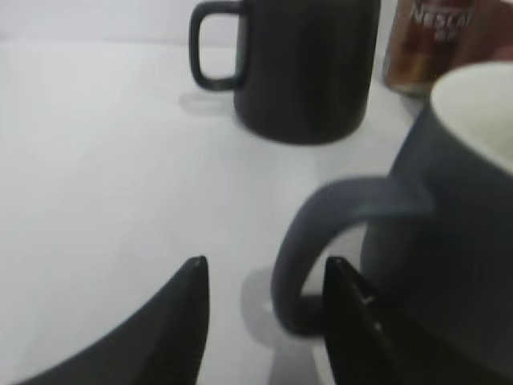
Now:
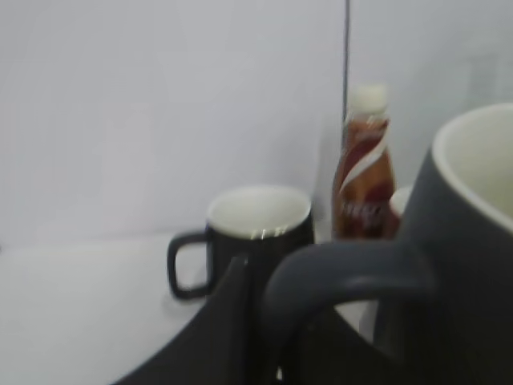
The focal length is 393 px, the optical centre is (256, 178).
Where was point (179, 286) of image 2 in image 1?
[202, 74]
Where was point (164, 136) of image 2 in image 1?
out of view
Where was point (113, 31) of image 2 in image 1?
out of view
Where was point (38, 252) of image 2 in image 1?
[40, 45]
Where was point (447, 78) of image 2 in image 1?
out of view
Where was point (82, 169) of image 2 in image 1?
out of view
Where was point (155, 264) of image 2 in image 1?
[173, 69]
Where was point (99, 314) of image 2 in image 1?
[107, 103]
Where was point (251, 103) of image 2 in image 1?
out of view
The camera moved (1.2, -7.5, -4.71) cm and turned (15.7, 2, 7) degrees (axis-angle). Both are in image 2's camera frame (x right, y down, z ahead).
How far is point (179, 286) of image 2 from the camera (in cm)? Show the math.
Match in image 1: (202, 74)
Lens distortion: small
Corrected for the turn = (202, 74) rotated by (-15.7, -2, -7) degrees = (184, 191)
Parallax in y = 191 - 286 = -95 px
Pixels from centre = 191 - 178 = 13 px
Depth = (focal length · move down - pixels from centre · move ahead) / parallax = (393 · (-7.5) - 13 · (-4.71)) / (-95) = (-2947.5 - (-61.23)) / (-95) = -2886.27 / (-95) = 30.4 cm
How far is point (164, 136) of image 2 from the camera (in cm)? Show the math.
Match in image 1: out of view, so can't triangulate
Depth ≈ 42.4 cm
